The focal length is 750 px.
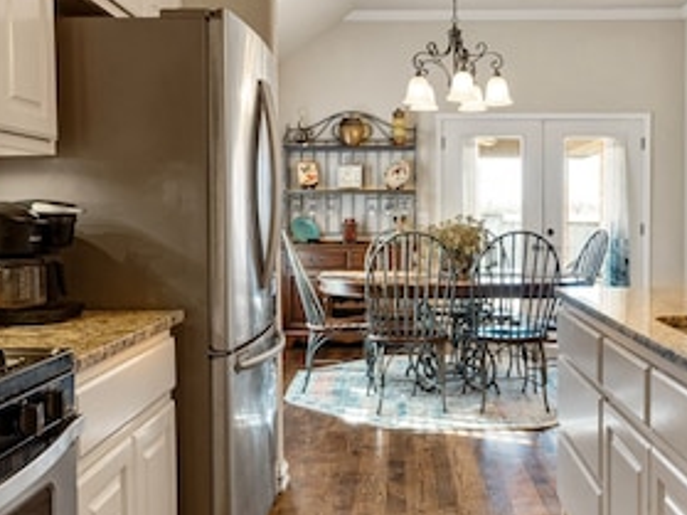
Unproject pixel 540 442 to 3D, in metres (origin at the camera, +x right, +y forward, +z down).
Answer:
(0.96, 3.61, 0.89)

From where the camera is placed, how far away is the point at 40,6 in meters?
2.06

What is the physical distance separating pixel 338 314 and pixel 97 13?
146 inches

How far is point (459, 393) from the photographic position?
4555mm

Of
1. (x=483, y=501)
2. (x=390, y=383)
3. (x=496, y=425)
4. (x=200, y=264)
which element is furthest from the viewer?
(x=390, y=383)

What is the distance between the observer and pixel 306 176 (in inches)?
241

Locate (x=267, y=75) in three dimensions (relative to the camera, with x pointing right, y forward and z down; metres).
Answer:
(-0.25, 2.56, -0.62)

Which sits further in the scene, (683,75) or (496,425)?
(683,75)

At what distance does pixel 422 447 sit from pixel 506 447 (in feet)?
1.30

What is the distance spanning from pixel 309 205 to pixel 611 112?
8.66 ft

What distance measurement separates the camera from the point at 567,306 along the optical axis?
97.5 inches

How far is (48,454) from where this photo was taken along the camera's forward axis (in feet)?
4.46

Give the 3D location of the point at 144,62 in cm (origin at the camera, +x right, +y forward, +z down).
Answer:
(-56, 216, -55)

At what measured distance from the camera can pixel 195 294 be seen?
7.20 feet

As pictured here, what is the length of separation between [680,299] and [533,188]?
154 inches

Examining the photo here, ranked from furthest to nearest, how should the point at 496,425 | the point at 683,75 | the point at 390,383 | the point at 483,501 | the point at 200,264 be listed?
the point at 683,75, the point at 390,383, the point at 496,425, the point at 483,501, the point at 200,264

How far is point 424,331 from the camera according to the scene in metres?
4.13

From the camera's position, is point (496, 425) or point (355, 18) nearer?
point (496, 425)

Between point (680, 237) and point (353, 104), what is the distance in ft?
9.65

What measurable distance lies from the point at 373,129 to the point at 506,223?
1.34m

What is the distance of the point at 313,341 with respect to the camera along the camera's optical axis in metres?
4.67

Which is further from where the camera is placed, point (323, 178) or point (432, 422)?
point (323, 178)

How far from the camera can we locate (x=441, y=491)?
9.93 ft
